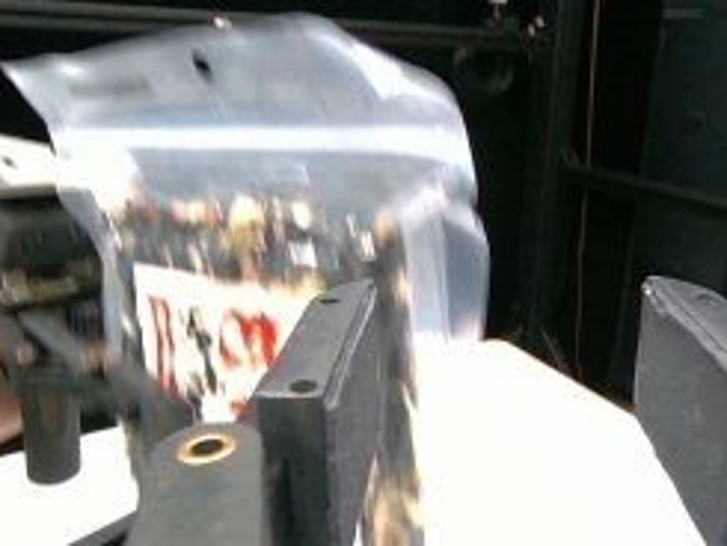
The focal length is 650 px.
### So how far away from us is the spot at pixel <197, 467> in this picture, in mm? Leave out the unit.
64

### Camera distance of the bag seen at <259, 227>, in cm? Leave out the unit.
20.1

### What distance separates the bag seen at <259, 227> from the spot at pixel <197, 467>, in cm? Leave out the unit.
14.2

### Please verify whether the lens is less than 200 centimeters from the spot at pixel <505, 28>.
Yep

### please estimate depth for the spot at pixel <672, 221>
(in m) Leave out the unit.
1.589

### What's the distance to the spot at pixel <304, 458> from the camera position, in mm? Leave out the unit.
71

